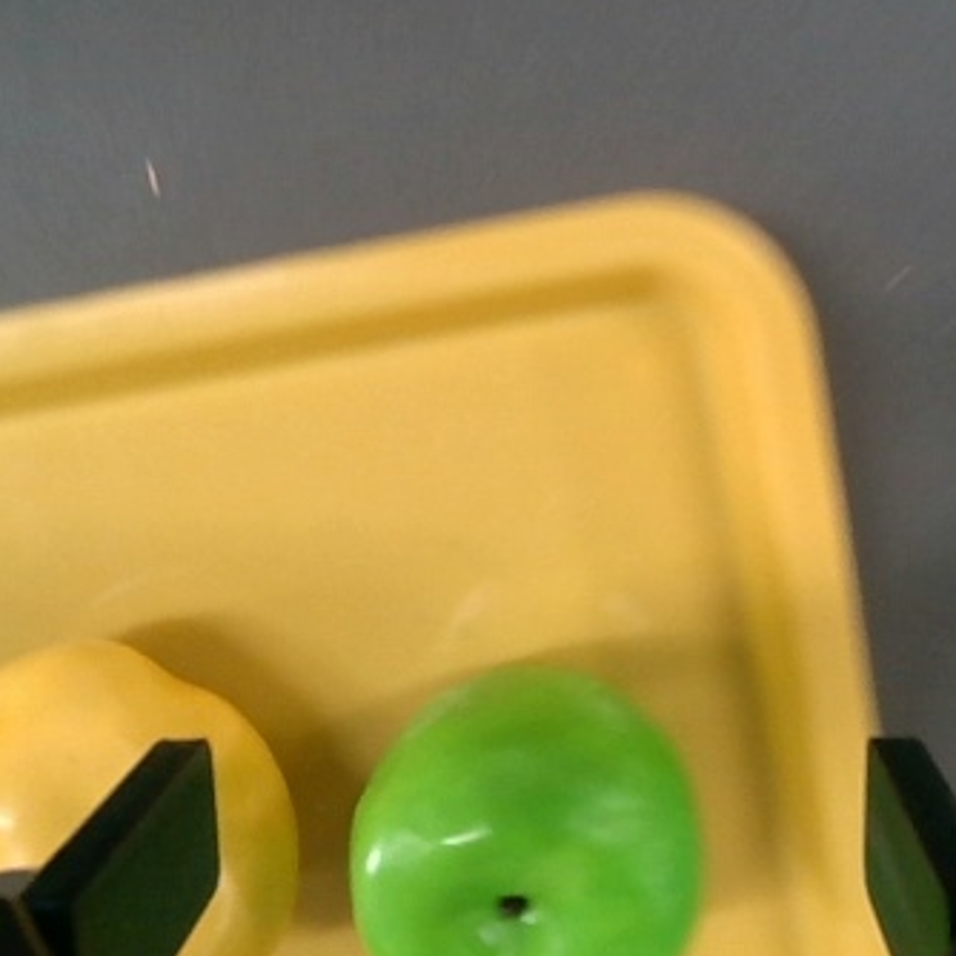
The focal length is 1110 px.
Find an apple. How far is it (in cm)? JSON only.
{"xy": [522, 848], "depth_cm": 21.5}
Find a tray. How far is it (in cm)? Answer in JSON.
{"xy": [344, 482], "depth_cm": 27.2}
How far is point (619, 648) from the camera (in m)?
0.277
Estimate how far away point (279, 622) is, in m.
0.277
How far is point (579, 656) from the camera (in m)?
0.277
